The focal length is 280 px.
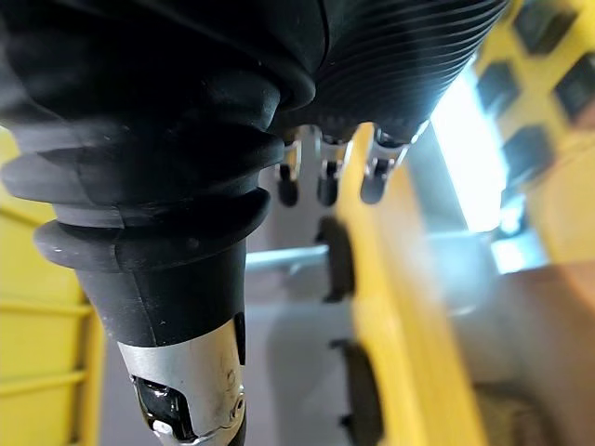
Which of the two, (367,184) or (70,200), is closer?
(70,200)

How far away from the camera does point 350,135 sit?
0.416 feet

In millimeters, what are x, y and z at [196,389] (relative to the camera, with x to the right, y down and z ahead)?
(-27, 45, 80)

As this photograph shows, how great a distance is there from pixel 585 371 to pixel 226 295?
573mm

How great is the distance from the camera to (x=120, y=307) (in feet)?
0.215

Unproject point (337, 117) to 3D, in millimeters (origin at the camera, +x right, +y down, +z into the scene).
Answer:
(16, -41, 99)

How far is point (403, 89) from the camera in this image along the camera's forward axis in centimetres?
8.0

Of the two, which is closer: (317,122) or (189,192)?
(189,192)

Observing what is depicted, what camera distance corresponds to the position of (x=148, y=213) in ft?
0.177

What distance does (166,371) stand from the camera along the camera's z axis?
0.075 meters

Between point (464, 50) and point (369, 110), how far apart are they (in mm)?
28

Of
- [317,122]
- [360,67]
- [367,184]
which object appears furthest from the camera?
[367,184]

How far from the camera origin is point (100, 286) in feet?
0.206

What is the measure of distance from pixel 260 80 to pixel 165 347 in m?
0.067

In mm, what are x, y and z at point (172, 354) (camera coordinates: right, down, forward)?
(-31, 32, 73)

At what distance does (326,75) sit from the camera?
0.248ft

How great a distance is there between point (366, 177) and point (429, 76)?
0.087 metres

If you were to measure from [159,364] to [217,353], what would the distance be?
15 millimetres

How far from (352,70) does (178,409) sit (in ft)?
0.348

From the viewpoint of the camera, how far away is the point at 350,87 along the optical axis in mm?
80

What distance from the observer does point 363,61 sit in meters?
0.070

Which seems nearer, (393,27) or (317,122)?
(393,27)

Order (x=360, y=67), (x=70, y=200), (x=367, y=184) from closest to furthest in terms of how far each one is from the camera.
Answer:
(x=70, y=200)
(x=360, y=67)
(x=367, y=184)
